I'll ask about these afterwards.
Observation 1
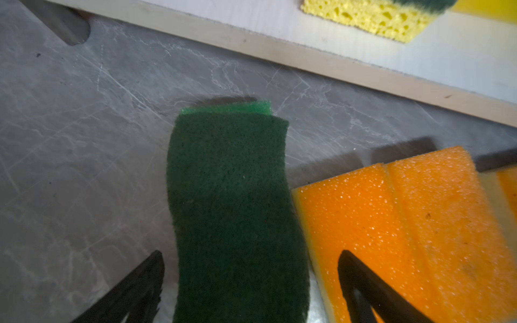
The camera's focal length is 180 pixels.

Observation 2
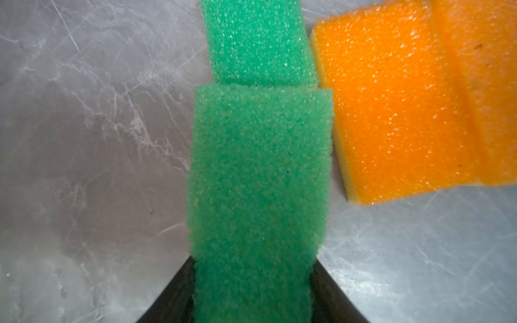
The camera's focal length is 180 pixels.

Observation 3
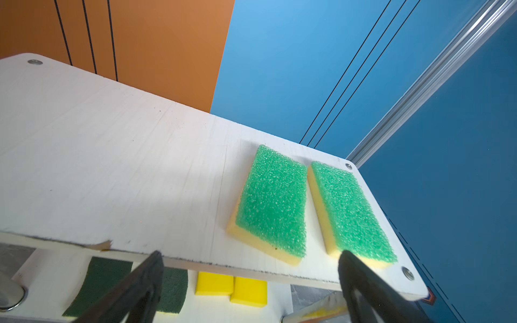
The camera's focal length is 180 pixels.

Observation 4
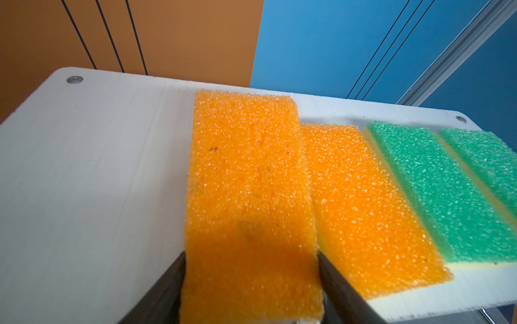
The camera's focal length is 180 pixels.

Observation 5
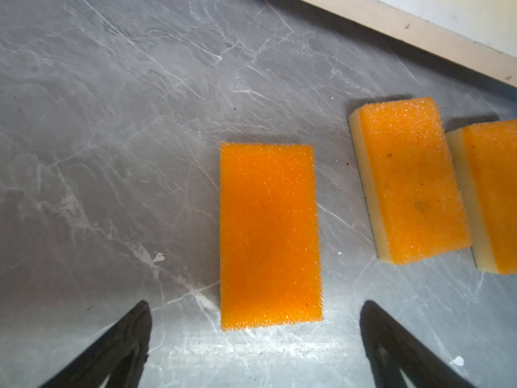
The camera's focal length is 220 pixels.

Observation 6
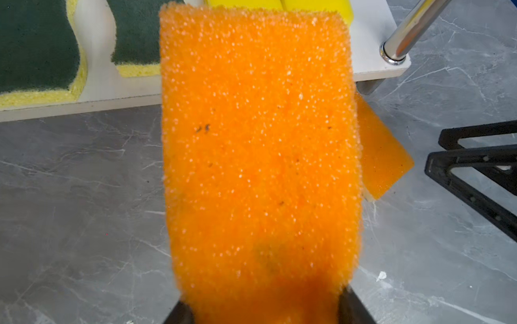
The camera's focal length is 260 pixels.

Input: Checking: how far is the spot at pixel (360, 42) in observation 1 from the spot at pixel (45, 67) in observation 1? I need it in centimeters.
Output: 23.5 cm
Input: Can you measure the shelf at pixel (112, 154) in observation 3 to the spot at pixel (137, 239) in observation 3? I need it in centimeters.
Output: 8.7 cm
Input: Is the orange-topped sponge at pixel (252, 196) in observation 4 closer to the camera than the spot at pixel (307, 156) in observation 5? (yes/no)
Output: Yes
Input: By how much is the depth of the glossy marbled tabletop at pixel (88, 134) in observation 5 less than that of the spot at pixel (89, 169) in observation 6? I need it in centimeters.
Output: 12.3 cm
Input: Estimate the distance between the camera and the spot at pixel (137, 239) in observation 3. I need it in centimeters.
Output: 13.0 cm
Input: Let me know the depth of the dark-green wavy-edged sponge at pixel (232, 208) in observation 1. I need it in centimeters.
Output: 9.5 cm
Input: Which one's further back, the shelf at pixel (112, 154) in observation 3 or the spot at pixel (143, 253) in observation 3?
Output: The shelf at pixel (112, 154) in observation 3
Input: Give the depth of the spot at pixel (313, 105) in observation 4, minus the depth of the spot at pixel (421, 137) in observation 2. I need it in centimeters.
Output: 10.4 cm
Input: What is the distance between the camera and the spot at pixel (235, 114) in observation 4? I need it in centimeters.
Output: 11.4 cm
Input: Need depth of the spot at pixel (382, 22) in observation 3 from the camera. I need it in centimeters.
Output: 41.9 cm
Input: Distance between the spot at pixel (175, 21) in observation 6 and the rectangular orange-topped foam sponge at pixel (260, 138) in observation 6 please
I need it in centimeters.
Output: 4.6 cm
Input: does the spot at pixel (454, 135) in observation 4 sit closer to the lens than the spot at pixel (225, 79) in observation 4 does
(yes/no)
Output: Yes
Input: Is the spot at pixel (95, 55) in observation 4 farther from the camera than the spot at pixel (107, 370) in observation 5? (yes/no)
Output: Yes
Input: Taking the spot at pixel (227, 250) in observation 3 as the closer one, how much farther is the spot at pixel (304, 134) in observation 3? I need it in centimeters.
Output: 46.3 cm
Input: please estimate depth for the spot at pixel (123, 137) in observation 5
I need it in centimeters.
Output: 15.9 cm
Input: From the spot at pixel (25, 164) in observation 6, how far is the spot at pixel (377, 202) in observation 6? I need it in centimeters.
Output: 37.5 cm
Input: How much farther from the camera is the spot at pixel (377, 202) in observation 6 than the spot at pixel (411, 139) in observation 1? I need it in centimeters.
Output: 14.3 cm
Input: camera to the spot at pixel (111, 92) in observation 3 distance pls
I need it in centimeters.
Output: 23.0 cm
